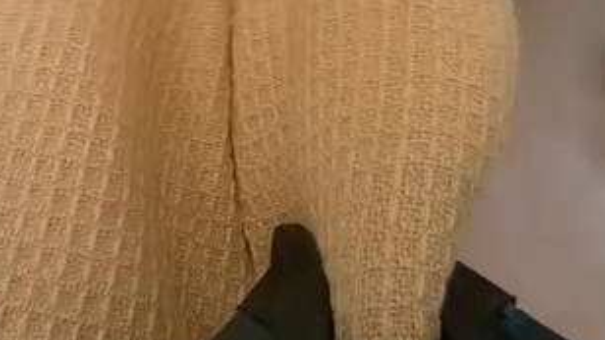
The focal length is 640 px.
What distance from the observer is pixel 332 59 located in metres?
0.105

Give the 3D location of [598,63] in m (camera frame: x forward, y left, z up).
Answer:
(0.173, -0.080, 0.029)

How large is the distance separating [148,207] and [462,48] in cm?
6.2

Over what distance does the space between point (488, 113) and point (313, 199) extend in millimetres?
31

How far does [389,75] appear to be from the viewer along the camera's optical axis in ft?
0.326

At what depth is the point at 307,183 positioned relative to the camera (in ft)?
0.341

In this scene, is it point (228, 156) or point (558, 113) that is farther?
point (558, 113)

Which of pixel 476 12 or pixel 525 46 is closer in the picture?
pixel 476 12

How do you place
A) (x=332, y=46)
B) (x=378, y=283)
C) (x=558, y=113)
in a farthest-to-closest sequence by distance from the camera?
(x=558, y=113) → (x=332, y=46) → (x=378, y=283)

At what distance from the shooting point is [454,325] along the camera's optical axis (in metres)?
0.070

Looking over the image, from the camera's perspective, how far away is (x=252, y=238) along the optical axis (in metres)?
0.117

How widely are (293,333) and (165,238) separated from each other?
0.056m

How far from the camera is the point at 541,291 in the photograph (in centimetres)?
14.5

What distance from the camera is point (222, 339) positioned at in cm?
6.7

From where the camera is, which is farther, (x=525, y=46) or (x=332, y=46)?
(x=525, y=46)

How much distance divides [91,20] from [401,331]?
88 mm

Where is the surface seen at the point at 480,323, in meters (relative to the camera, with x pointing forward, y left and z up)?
(0.071, -0.019, -0.017)

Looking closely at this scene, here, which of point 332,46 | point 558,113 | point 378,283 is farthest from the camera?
point 558,113

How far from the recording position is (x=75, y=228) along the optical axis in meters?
0.113

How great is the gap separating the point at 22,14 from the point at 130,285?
58mm

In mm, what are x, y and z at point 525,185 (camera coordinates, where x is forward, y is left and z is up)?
(152, -53, -4)

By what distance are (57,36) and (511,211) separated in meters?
0.106

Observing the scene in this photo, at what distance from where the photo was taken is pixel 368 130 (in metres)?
0.098
